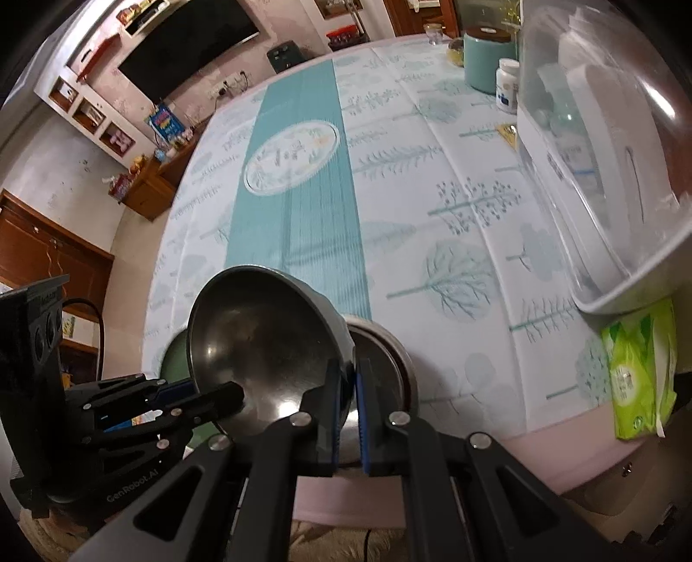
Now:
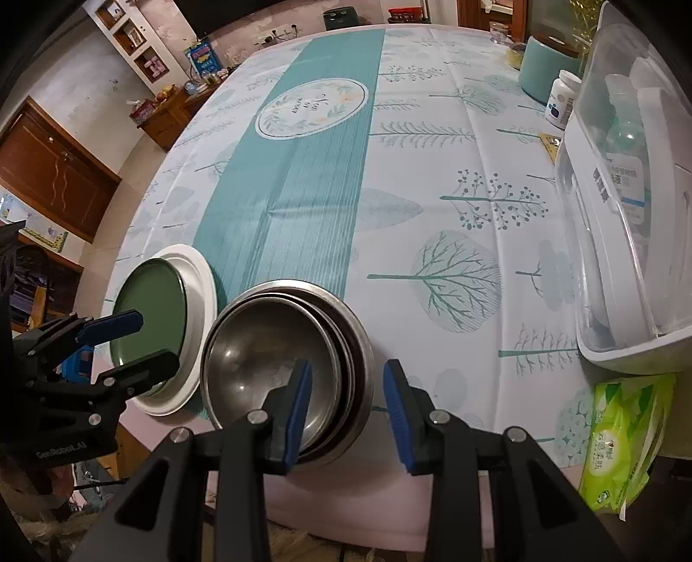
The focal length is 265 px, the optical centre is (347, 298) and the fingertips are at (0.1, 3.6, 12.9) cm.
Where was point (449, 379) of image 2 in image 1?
[475, 362]
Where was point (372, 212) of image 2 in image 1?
[375, 242]
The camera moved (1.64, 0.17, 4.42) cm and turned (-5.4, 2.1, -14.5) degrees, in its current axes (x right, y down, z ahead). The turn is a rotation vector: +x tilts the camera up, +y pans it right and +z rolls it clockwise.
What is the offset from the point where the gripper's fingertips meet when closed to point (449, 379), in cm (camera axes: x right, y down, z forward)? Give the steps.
Same point in image 1: (475, 362)
Lens distortion: too large to triangulate
Depth ≈ 20.4 cm
Right of the camera ≈ 8.6 cm
Down from the camera ≈ 6.8 cm
From the fingertips = (right, down, depth) - fingertips = (8.6, 6.8, 20.4) - (0.1, 3.6, 12.9) = (8.5, 3.2, 7.5) cm
Between the fingers? no
